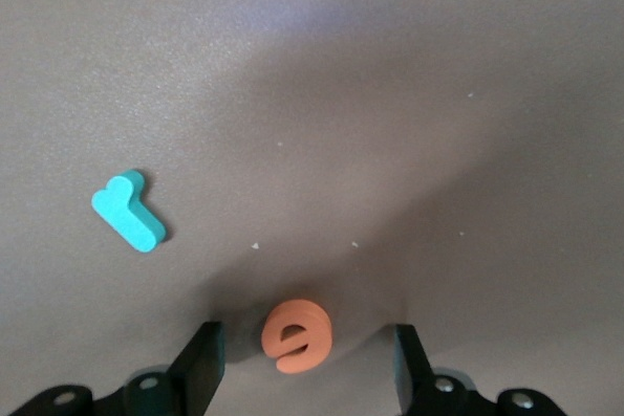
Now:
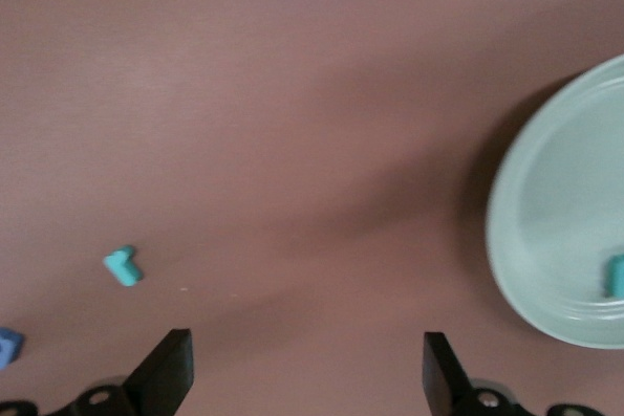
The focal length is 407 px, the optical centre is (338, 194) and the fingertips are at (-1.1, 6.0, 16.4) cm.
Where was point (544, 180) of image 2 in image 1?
out of view
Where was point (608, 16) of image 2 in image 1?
out of view
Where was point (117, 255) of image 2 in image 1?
[116, 190]
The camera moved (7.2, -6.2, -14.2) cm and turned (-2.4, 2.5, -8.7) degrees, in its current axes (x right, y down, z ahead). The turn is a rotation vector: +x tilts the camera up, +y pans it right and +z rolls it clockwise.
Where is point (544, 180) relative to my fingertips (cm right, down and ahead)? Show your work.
Match in image 1: out of view, so can't triangulate
Estimated depth ~ 26.0 cm
Right of the camera = (x - centre x) * depth / focal length = (544 - 338) * 26.0 / 407 = 13.2 cm
Down from the camera = (y - centre y) * depth / focal length = (180 - 194) * 26.0 / 407 = -0.9 cm
Offset = (right, down, depth) - fingertips = (13.2, -0.9, 26.0) - (-1.1, 6.0, 16.4) = (14.3, -6.9, 9.6) cm
Would the fingertips close on that exact spot? no
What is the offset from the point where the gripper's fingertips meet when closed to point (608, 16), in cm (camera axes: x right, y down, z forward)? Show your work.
Match in image 1: out of view, so can't triangulate
Estimated depth ~ 23.3 cm
Right of the camera ~ 15.7 cm
Down from the camera ~ -10.4 cm
Offset = (right, down, depth) - fingertips = (15.7, -10.4, 23.3) - (-1.1, 6.0, 16.4) = (16.8, -16.4, 6.9) cm
Would the fingertips close on that exact spot? no
